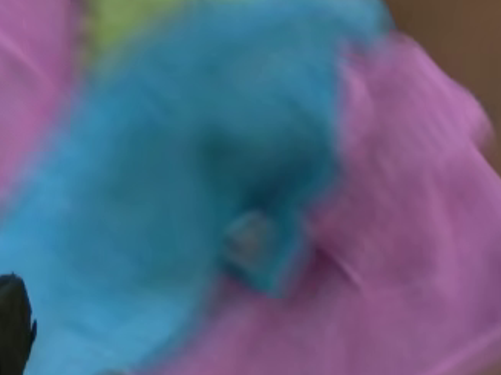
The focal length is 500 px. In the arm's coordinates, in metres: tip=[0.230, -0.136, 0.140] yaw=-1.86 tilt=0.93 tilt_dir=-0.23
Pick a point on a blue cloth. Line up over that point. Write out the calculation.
Blue cloth: at (193, 147)
Spot straight below the gripper: (289, 363)
Gap right in the image ~ -0.042 m
Gap up in the image ~ 0.092 m
Image right, in the arm's axes = (cos(yaw), sin(yaw)) = (cos(-1.86), sin(-1.86)) = (-0.285, -0.958)
Image up, in the arm's axes = (-sin(yaw), cos(yaw)) = (0.958, -0.285)
Move = gap right * image right + gap up * image up = -0.042 * (-0.285, -0.958) + 0.092 * (0.958, -0.285) = (0.100, 0.014) m
New position = tip + move = (0.230, -0.136) + (0.100, 0.014) = (0.330, -0.122) m
Distance to move = sqrt(0.100**2 + 0.014**2) = 0.101 m
Already lined up (within 0.02 m)? 0.101 >= 0.02, so no
